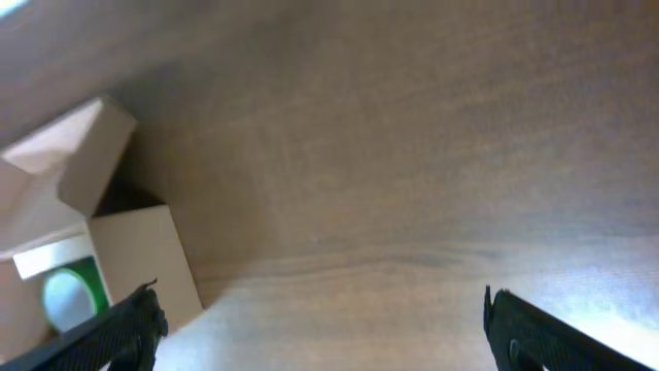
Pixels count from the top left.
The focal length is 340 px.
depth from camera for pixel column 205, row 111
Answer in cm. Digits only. 36.7
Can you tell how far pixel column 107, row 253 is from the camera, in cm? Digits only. 30.0
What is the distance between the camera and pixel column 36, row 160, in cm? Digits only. 42.8
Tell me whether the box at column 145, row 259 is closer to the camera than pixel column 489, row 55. No.
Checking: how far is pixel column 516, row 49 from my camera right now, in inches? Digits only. 10.6
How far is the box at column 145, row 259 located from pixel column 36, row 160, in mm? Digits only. 240
